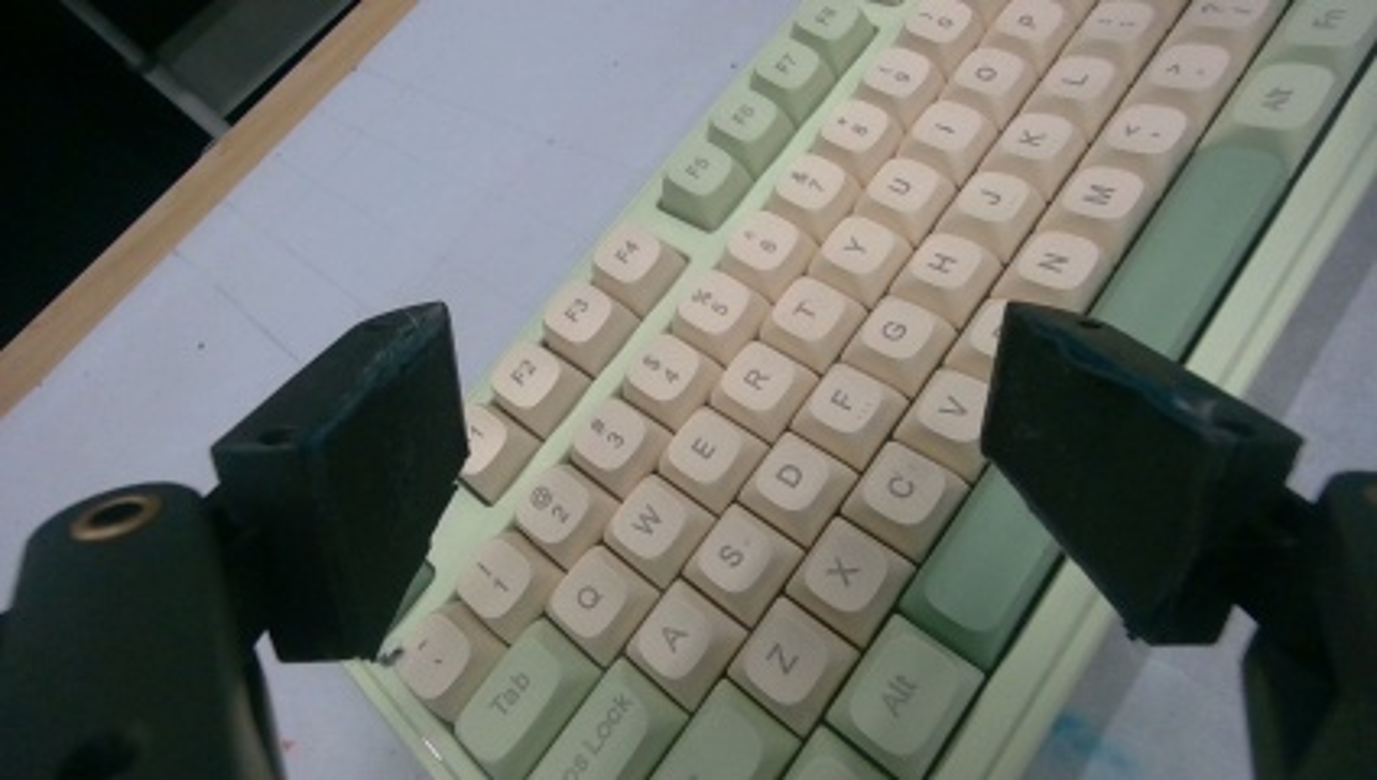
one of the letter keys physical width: 1.6 cm
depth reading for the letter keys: 14.8 cm
